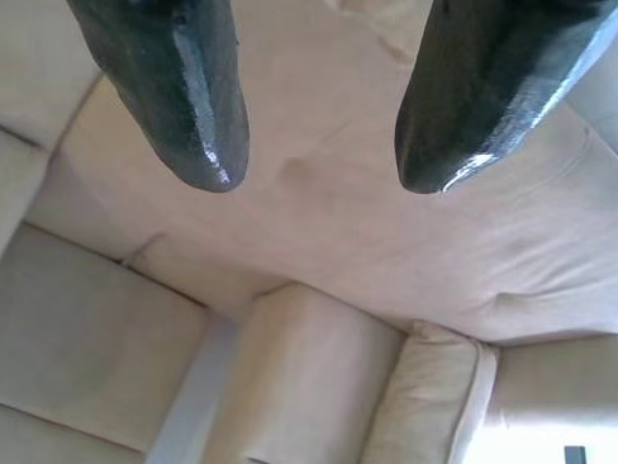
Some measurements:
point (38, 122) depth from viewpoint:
83.7 centimeters
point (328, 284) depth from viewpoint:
99.1 centimeters
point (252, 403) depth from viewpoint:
92.6 centimeters
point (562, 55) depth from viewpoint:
6.2 centimeters
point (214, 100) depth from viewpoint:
6.8 centimeters
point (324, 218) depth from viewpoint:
87.8 centimeters
